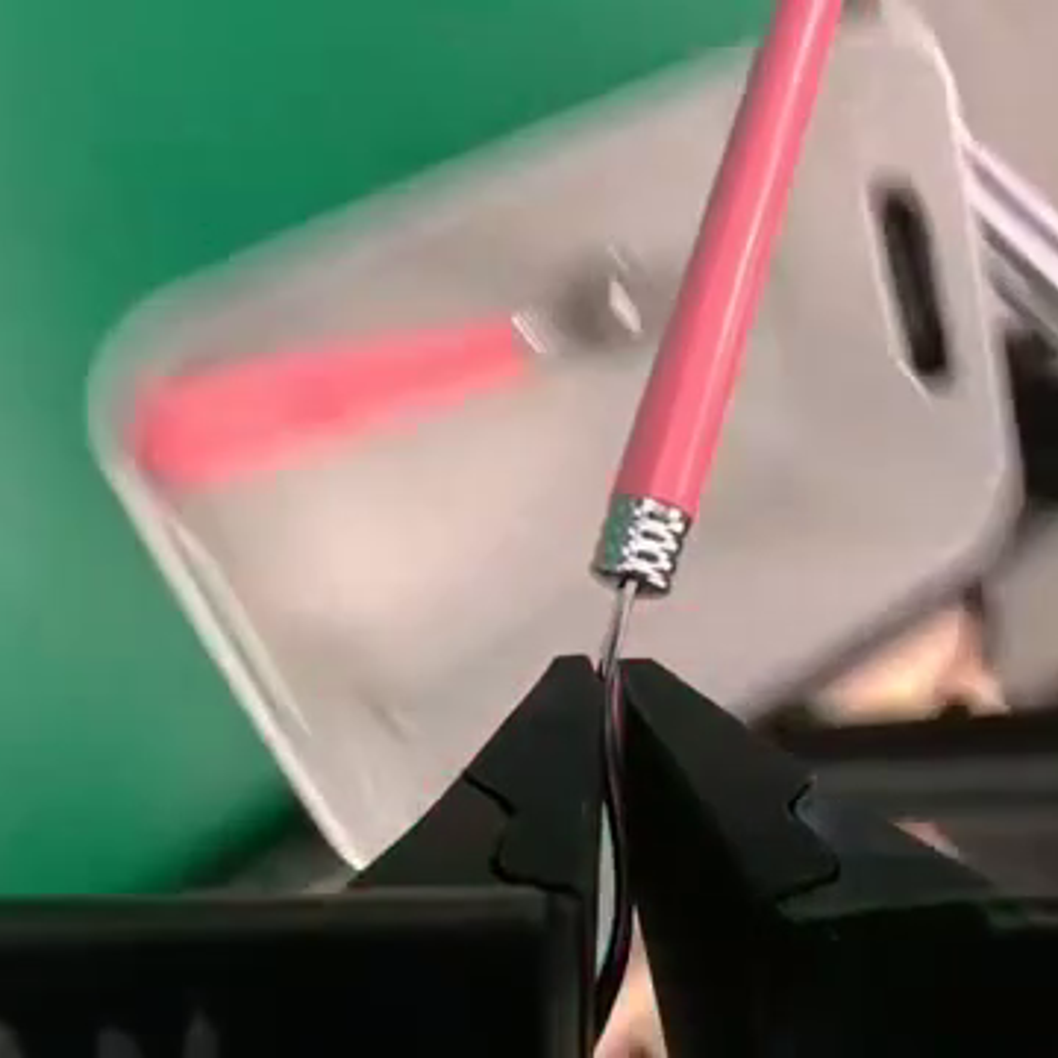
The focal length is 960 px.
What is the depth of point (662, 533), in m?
0.098
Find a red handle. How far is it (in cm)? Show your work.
Position in the image: (233, 421)
Endpoints: (132, 447), (529, 348)
Span in pixels = √((529 − 132)² + (447 − 348)²) = 409 px
True span ≈ 11.0 cm
Distance = focal length × true span / span in pixels = 960 × 11.0 / 409 = 25.8 cm
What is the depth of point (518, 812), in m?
0.069
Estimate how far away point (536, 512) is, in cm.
28.7
